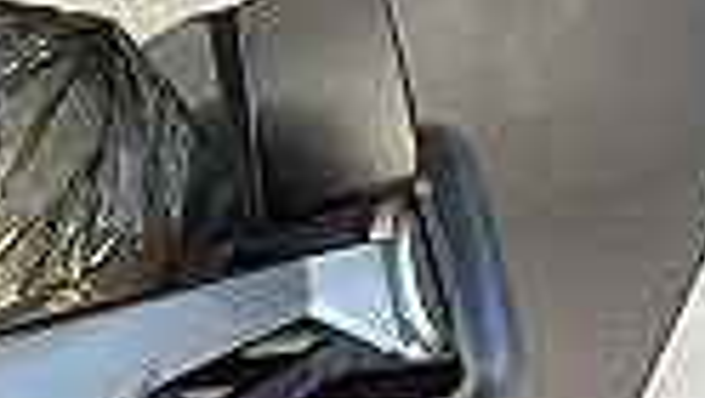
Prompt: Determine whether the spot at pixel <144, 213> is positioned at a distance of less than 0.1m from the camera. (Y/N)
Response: N

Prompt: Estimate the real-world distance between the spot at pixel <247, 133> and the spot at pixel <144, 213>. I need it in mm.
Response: 237mm

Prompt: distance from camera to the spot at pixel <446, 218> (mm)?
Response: 386mm

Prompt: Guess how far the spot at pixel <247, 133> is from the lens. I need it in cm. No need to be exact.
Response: 54cm

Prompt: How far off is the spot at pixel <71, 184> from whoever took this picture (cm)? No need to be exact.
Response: 29cm

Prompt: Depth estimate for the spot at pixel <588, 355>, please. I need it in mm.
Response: 364mm

